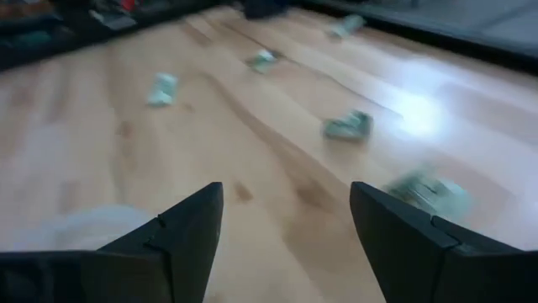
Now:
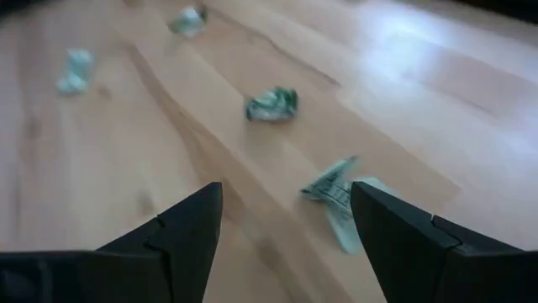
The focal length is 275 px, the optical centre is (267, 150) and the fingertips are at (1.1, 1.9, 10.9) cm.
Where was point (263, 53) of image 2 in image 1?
[331, 89]
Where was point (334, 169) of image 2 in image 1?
[412, 175]
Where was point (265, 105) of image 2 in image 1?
[348, 125]
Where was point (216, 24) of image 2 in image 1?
[285, 65]
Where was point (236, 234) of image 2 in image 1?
[330, 220]
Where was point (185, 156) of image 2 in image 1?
[274, 160]
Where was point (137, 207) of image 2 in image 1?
[235, 196]
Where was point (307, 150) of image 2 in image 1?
[382, 162]
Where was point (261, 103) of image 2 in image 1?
[345, 123]
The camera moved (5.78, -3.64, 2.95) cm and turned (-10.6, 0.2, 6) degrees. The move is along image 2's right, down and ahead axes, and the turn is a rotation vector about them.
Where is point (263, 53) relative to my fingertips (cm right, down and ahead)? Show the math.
Match in image 1: (331, 89)
Lens distortion: small
Corrected for the turn = (331, 89) rotated by (10.6, -0.2, -6) degrees = (324, 26)
Parallax in x = 324 - 263 = 61 px
Pixels from centre = 324 - 267 = 57 px
Depth = (focal length · move right - pixels from centre · move ahead) / parallax = (275 · 5.78 - 57 · 2.95) / 61 = (1589.5 - 168.15) / 61 = 1421.35 / 61 = 23.3 cm
Right of the camera = (x - centre x) · depth / focal length = (263 - 267) · 23.3 / 275 = -0.3 cm
Down from the camera = (y - centre y) · depth / focal length = (53 - 150) · 23.3 / 275 = -8.2 cm
From the fingertips = (right, down, depth) - fingertips = (-0.3, -8.2, 23.3) - (1.1, 1.9, 10.9) = (-1.4, -10.1, 12.4) cm
Would the fingertips close on that exact spot? no
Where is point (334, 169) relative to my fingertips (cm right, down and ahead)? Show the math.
Match in image 1: (412, 175)
Lens distortion: small
Corrected for the turn = (412, 175) rotated by (10.6, -0.2, -6) degrees = (411, 109)
Parallax in x = 411 - 334 = 77 px
Pixels from centre = 411 - 267 = 144 px
Depth = (focal length · move right - pixels from centre · move ahead) / parallax = (275 · 5.78 - 144 · 2.95) / 77 = (1589.5 - 424.8) / 77 = 1164.7 / 77 = 15.1 cm
Right of the camera = (x - centre x) · depth / focal length = (334 - 267) · 15.1 / 275 = 3.7 cm
Down from the camera = (y - centre y) · depth / focal length = (169 - 150) · 15.1 / 275 = 1.0 cm
From the fingertips = (right, down, depth) - fingertips = (3.7, 1.0, 15.1) - (1.1, 1.9, 10.9) = (2.6, -0.9, 4.2) cm
Would the fingertips close on that exact spot? no
